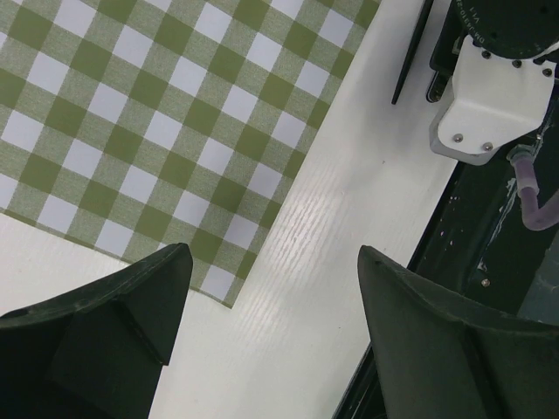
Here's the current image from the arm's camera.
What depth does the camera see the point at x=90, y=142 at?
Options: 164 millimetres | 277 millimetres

277 millimetres

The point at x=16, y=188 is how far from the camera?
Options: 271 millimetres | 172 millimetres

271 millimetres

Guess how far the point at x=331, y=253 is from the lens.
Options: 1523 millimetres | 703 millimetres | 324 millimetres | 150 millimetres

324 millimetres

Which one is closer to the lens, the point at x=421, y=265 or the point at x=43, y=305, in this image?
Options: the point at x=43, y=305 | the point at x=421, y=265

the point at x=43, y=305

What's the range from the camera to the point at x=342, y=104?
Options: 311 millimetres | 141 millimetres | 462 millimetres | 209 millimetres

311 millimetres

